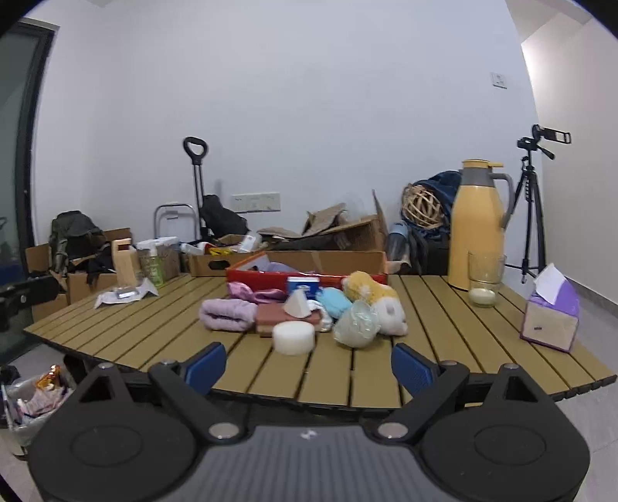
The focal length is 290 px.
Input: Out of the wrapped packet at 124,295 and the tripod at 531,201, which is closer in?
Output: The wrapped packet
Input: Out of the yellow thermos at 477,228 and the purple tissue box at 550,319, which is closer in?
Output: The purple tissue box
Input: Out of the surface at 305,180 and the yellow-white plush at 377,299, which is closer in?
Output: The yellow-white plush at 377,299
